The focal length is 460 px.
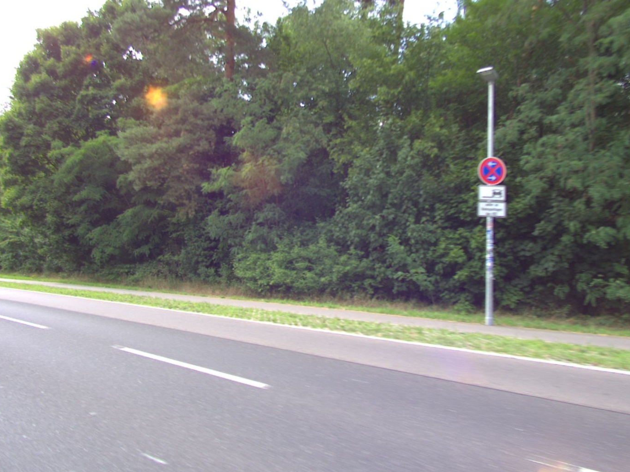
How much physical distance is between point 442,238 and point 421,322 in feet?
12.8

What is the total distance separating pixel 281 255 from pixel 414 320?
262 inches

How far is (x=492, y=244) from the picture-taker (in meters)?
12.2

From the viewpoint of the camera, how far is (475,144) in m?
14.7

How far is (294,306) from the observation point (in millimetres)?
13392

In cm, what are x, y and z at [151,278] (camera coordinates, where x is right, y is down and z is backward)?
(-829, 207, -2280)

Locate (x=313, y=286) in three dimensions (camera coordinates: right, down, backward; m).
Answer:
(-0.07, 1.64, -15.29)

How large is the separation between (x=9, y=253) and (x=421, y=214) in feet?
108

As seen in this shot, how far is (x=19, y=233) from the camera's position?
33005 mm

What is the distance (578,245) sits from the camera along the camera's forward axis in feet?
39.6

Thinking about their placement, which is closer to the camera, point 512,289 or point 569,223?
point 569,223

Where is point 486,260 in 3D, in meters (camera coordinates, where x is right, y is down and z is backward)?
(4.76, 0.67, -12.91)

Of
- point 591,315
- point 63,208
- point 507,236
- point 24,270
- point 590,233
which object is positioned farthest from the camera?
point 24,270

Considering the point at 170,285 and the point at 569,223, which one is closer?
the point at 569,223

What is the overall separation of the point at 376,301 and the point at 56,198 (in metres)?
20.8

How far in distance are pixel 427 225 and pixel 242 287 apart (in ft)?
25.9

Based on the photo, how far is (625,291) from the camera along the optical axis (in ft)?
35.0

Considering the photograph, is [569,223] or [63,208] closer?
[569,223]

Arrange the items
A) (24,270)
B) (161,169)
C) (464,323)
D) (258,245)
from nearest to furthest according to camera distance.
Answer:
(464,323)
(258,245)
(161,169)
(24,270)

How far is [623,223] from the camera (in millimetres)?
12577

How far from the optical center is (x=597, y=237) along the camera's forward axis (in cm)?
1075

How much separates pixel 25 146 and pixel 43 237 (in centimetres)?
521

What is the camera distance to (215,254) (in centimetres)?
2007
